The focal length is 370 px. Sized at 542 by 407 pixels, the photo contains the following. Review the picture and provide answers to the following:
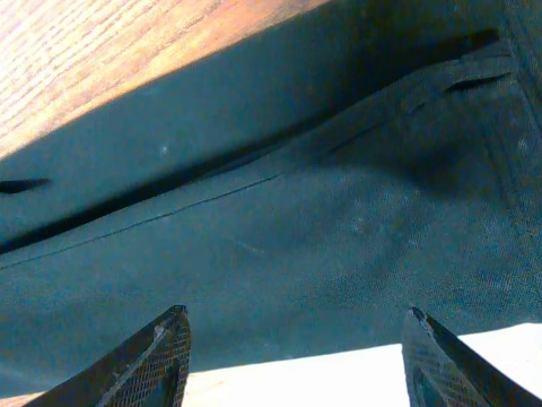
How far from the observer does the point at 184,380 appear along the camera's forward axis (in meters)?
0.094

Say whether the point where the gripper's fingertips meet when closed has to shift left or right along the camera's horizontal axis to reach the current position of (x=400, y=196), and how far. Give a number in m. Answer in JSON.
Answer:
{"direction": "right", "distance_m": 0.057}

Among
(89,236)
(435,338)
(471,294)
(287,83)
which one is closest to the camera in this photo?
(435,338)

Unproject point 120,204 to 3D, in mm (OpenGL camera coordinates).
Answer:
(-96, 0, -240)

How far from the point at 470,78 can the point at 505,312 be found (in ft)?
0.362

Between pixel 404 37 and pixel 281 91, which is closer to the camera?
pixel 404 37

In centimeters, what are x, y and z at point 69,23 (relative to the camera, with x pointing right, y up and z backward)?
(-13.3, 11.9, -24.9)

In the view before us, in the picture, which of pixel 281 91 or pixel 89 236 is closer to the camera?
pixel 281 91

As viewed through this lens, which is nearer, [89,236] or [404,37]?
[404,37]

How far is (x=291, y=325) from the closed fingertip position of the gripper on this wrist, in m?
0.114

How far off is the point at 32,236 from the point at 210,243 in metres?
0.144

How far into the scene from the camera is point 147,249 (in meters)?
0.228

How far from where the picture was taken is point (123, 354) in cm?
7.0

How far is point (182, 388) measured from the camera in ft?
0.301

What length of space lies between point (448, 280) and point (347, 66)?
0.387 feet

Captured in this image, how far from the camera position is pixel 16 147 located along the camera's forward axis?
0.275 metres

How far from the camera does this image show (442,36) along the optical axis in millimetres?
167

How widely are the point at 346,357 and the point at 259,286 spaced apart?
0.061 metres

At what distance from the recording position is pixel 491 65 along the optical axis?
0.154 m

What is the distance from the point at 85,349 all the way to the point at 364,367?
0.621ft

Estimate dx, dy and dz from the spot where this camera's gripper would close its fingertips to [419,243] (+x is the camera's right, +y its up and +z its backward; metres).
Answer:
(0.066, 0.015, -0.079)

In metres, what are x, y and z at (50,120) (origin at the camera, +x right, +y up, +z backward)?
(-0.152, 0.057, -0.262)

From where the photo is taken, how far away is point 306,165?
0.189 m

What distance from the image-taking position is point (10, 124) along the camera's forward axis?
275mm

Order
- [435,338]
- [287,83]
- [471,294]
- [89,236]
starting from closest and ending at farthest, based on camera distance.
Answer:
1. [435,338]
2. [471,294]
3. [287,83]
4. [89,236]

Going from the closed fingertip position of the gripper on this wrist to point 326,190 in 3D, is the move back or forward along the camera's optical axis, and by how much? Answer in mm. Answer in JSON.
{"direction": "forward", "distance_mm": 92}

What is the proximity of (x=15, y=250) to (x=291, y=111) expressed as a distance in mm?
219
